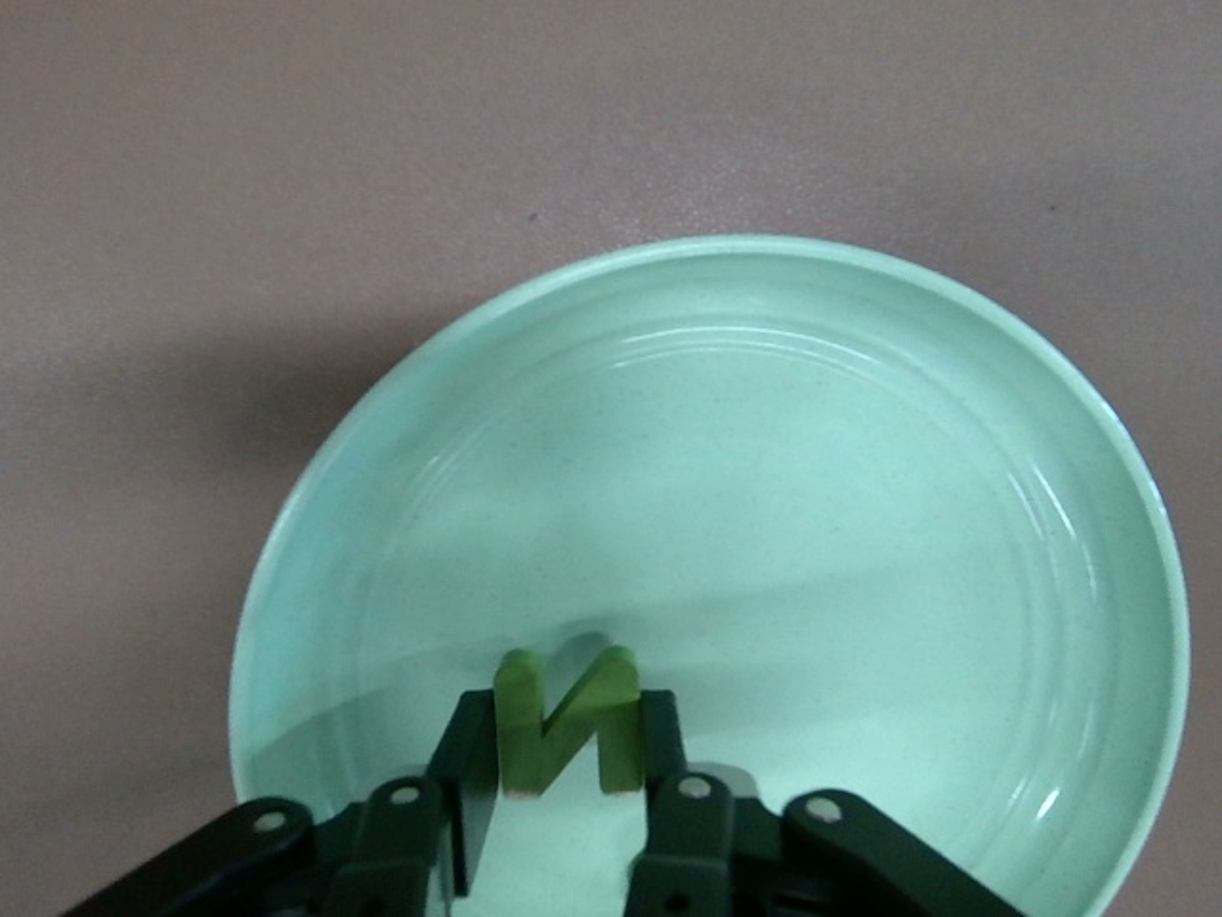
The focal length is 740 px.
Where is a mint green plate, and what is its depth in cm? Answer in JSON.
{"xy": [860, 495], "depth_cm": 16.6}
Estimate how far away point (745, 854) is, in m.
0.106
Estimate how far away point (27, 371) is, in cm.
15.0
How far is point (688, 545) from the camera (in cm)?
16.5
